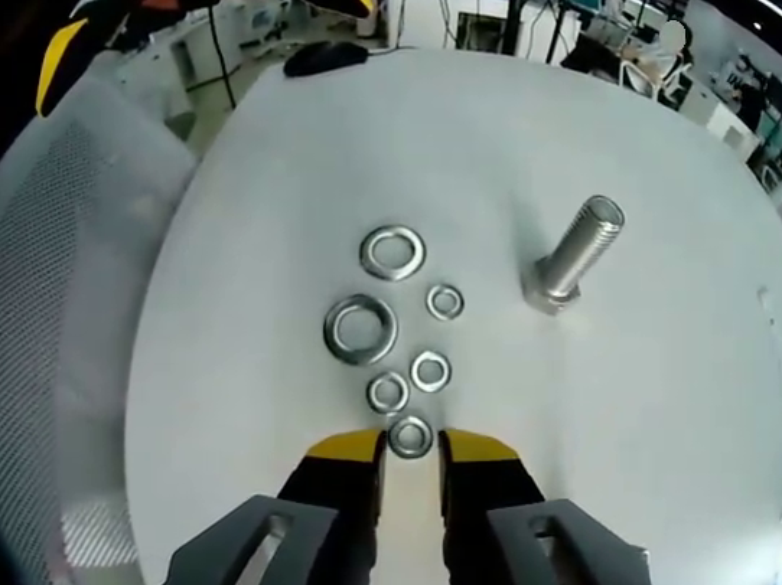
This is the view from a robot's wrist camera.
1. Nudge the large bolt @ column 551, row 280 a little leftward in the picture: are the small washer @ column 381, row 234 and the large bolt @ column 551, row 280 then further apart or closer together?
Closer together
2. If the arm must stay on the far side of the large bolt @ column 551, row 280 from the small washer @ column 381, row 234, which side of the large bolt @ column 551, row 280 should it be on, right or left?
Right
